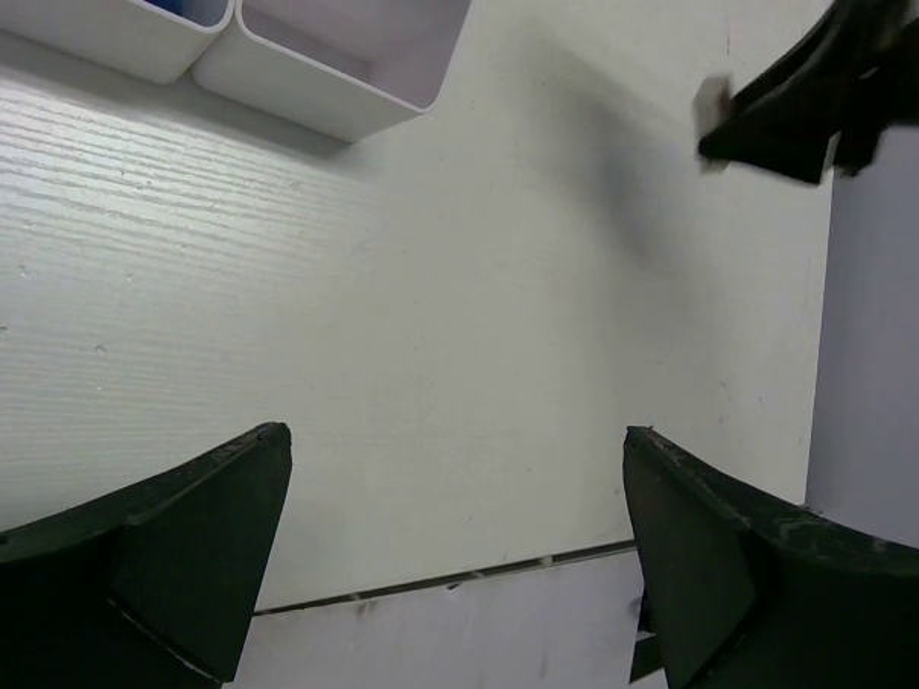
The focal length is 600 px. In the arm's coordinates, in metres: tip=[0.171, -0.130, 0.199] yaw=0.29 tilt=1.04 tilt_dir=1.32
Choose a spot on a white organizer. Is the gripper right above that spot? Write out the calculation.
White organizer: pixel (359, 60)
Going straight down, the gripper lands at: (210, 388)
Error right in the picture ≈ 0.078 m
Error up in the picture ≈ 0.177 m
Picture right, in the arm's axes = (cos(yaw), sin(yaw)) = (cos(0.29), sin(0.29)) = (0.958, 0.286)
Picture up, in the arm's axes = (-sin(yaw), cos(yaw)) = (-0.286, 0.958)
Move = error right × picture right + error up × picture up = 0.078 × (0.958, 0.286) + 0.177 × (-0.286, 0.958) = (0.024, 0.192) m
Target = tip + move = (0.171, -0.130) + (0.024, 0.192) = (0.195, 0.062) m
Distance to move = √(0.024² + 0.192²) = 0.193 m
Lined up (within 0.02 m)? 0.193 ≥ 0.02, so no
